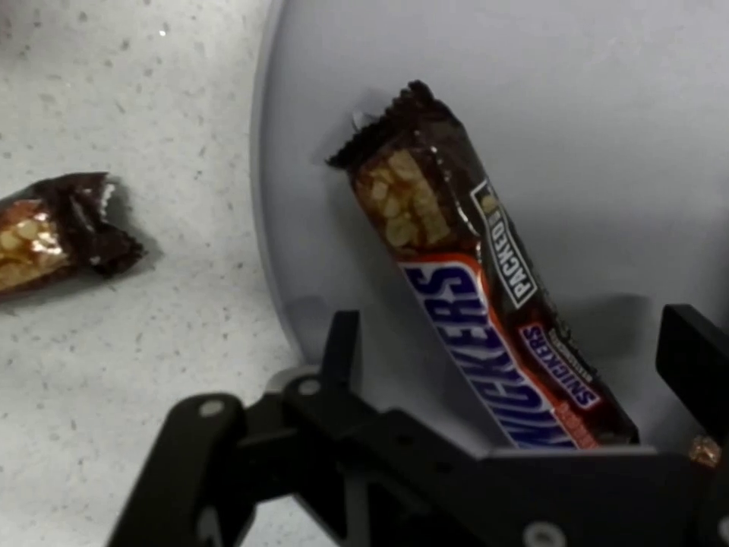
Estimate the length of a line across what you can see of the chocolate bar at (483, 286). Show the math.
Physical span ≈ 3.3 cm
Edges: (431, 320), (528, 258)
Apparent span = sqrt((528 - 431)^2 + (320 - 258)^2) = 115 px
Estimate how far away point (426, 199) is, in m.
0.142
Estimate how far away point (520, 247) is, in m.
0.158
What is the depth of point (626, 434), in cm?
16.0
